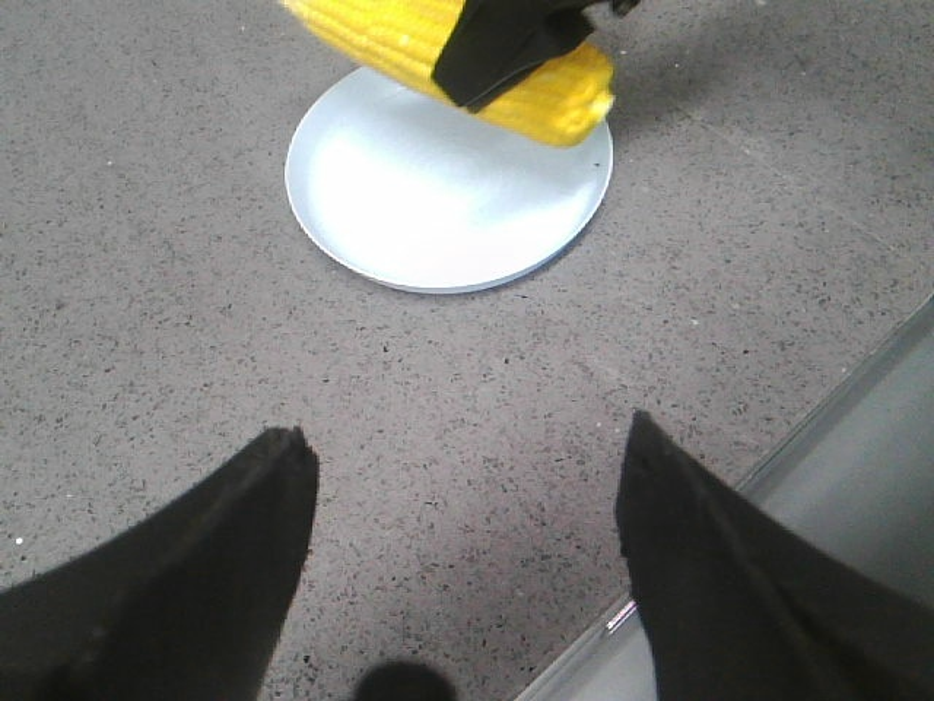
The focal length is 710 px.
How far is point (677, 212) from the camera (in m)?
0.393
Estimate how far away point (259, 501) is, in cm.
9.6
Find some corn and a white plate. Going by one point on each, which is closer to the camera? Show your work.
Corn: pixel (397, 37), depth ≈ 34.9 cm
White plate: pixel (419, 196), depth ≈ 40.6 cm
Depths: 34.9 < 40.6
Closer to the camera: corn
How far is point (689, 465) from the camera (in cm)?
10.1
